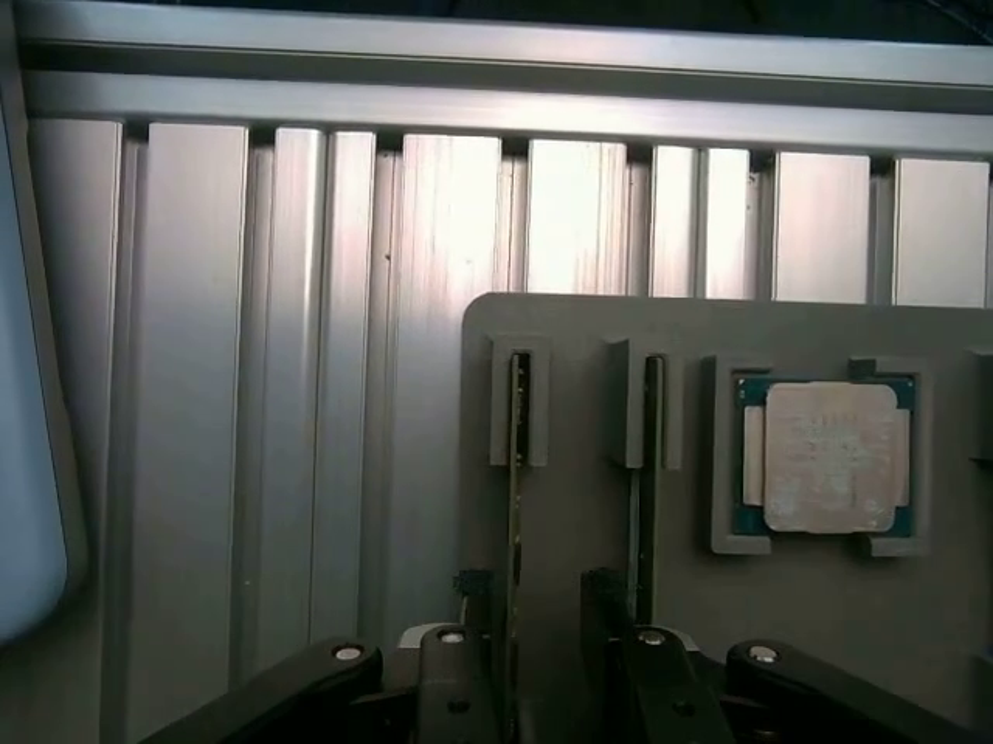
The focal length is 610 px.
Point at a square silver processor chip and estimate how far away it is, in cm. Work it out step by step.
Position in the image: (835, 448)
Edges: (745, 457), (908, 457)
Span in pixels = 908 - 745 = 163 px
Actual span: about 4.8 cm
Depth = focal length * actual span / span in pixels = 610 * 4.8 / 163 = 18.0 cm
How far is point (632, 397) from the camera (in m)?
0.164
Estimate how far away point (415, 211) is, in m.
0.192
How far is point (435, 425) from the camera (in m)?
0.190
